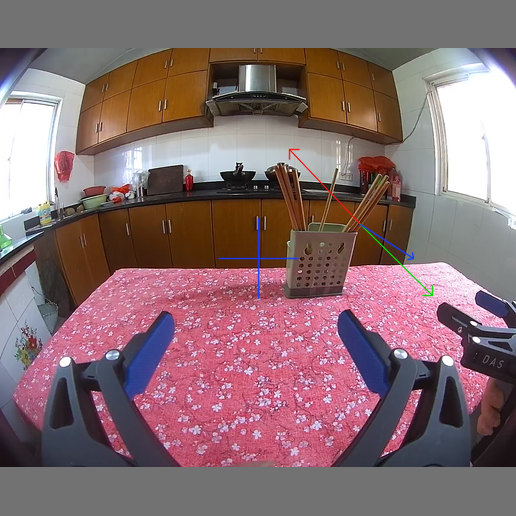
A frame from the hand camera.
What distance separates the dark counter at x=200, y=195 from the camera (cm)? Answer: Roughly 144.8 centimetres.
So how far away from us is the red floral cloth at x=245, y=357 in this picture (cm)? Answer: 25.3 centimetres from the camera.
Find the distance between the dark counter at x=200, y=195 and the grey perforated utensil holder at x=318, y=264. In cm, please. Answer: Close to 131.2 centimetres.
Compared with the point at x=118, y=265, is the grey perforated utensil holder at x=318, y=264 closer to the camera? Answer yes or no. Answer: yes
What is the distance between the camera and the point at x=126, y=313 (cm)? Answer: Maybe 31.5 centimetres.
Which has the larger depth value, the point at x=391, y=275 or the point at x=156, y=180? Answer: It's the point at x=156, y=180.
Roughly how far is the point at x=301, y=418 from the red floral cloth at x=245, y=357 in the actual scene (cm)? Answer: roughly 11.8 centimetres
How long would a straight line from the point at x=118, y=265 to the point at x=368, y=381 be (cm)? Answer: Somewhere around 205.6 centimetres.
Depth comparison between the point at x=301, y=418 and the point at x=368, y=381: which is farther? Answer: The point at x=301, y=418 sits farther back.
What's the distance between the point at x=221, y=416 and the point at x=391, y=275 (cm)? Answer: The distance is about 55.3 centimetres.
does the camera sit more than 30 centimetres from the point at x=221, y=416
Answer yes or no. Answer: no
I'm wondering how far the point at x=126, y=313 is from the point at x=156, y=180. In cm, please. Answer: My estimate is 190.9 centimetres.
